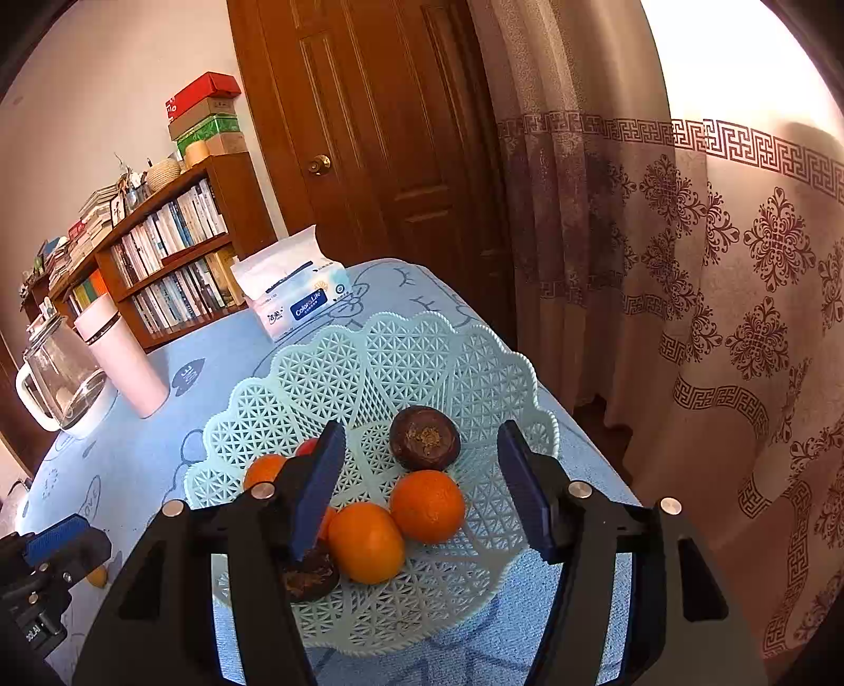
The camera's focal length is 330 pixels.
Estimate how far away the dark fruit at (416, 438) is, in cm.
18.9
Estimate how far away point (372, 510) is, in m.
0.14
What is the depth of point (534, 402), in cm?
15.1
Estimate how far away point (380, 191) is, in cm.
100.3
